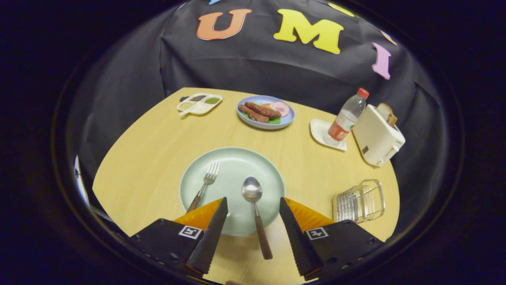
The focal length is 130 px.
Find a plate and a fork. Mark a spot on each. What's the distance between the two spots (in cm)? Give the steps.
Plate: pixel (262, 99), depth ≈ 49.3 cm
Fork: pixel (211, 174), depth ≈ 25.1 cm
Difference across the image ≈ 30.8 cm
Depth difference = 49.3 − 25.1 = 24.2 cm
Distance = √(difference across the image² + depth difference²) = √(30.8² + 24.2²) = 39.2 cm
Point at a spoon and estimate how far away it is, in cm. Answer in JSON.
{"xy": [252, 188], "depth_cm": 24.1}
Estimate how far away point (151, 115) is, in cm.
38.1
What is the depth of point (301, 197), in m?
0.239
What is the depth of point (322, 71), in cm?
45.6
